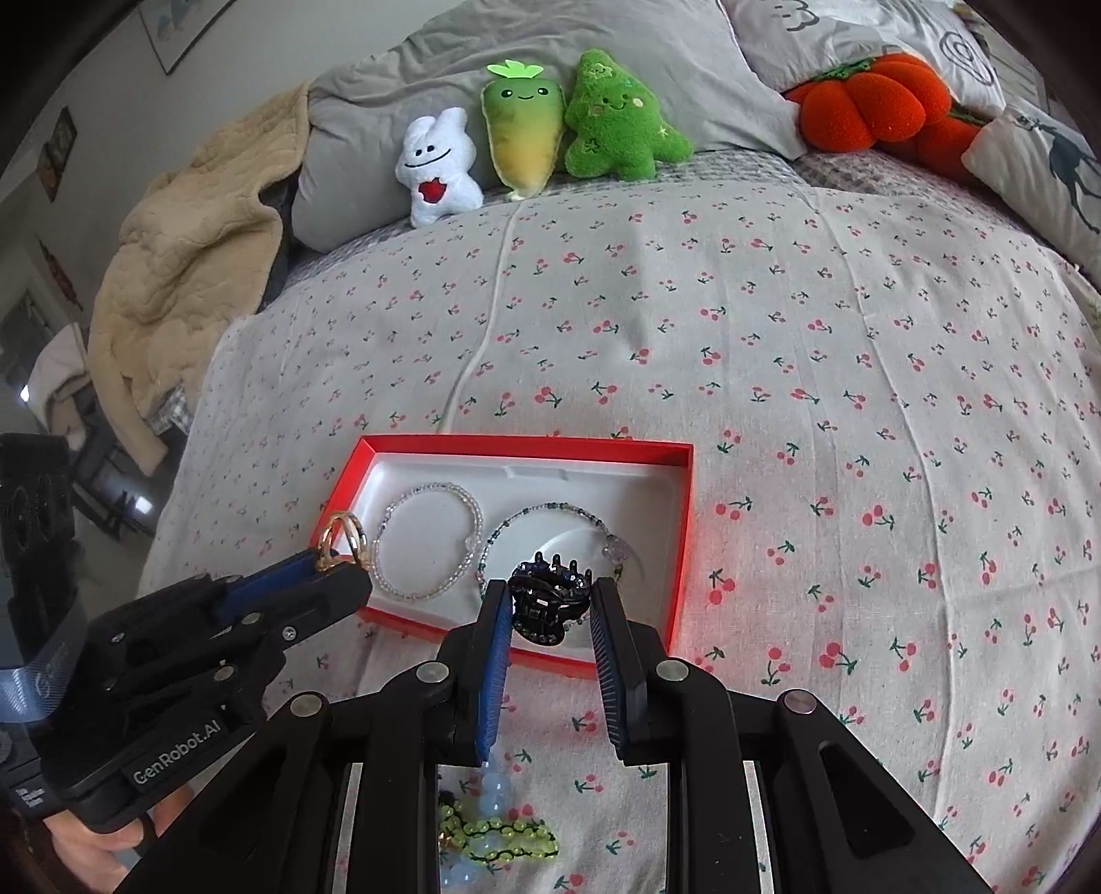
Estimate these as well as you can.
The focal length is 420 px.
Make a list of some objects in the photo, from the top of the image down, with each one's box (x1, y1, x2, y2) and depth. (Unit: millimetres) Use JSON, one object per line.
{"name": "white plush toy", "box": [395, 107, 483, 227], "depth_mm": 427}
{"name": "red and white box", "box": [312, 435, 693, 677], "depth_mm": 174}
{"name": "beaded bracelet", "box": [475, 501, 631, 598], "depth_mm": 169}
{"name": "beaded bracelet", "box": [438, 801, 559, 864], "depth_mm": 138}

